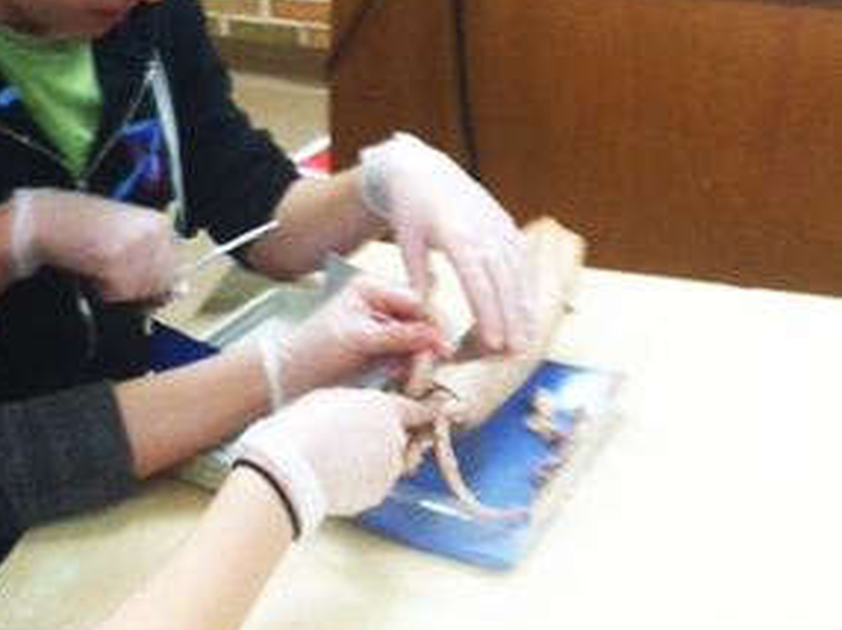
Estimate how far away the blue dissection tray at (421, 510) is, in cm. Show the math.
Edges: (149, 339), (591, 460)
True span ≈ 33.3 cm
Span in the image = √((591 − 149)² + (460 − 339)²) = 458 px
Focal length ≈ 1500 px
Depth = focal length × true span / span in the image = 1500 × 33.3 / 458 = 109.1 cm
